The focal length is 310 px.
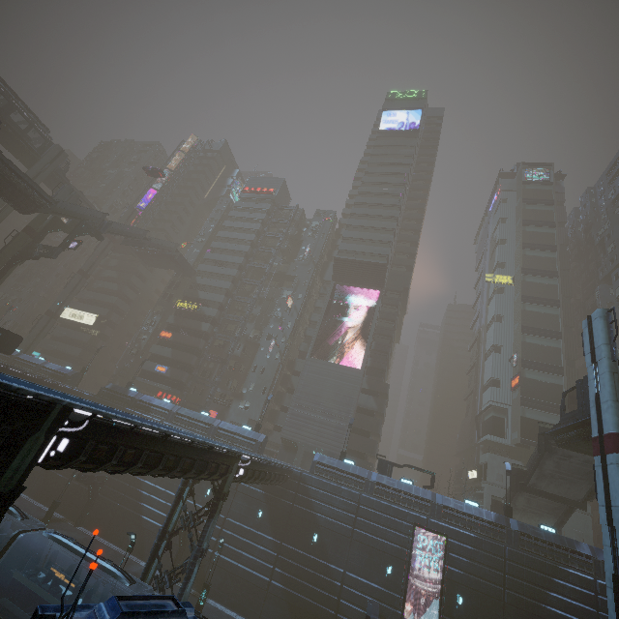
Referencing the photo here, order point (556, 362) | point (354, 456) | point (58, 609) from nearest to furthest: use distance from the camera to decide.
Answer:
point (58, 609) < point (354, 456) < point (556, 362)

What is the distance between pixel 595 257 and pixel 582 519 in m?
52.8

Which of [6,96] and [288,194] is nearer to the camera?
[6,96]

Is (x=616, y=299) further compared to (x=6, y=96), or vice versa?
(x=616, y=299)

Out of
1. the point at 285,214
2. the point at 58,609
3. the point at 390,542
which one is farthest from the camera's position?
the point at 285,214

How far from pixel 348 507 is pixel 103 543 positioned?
24610mm

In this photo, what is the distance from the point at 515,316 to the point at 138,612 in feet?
204

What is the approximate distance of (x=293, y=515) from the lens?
1160 inches

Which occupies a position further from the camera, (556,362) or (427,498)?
(556,362)

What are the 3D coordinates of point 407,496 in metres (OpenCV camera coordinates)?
(9.09, 17.33, 28.66)

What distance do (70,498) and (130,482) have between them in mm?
7279

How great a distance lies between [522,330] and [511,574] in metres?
36.4

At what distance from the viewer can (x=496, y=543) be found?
25547mm

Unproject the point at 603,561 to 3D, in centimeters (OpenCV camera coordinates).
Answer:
(2284, 1960, 2408)

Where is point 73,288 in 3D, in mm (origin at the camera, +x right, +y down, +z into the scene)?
(-43647, -3838, 57125)

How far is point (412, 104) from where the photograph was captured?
2665 inches

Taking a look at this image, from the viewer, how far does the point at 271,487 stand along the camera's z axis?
101ft

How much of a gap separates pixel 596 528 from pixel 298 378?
52120 mm

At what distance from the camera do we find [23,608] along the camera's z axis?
1608 cm

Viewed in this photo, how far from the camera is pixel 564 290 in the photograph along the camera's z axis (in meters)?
55.2

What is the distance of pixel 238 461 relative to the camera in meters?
19.3

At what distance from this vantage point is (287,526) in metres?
29.1

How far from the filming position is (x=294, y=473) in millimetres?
31047
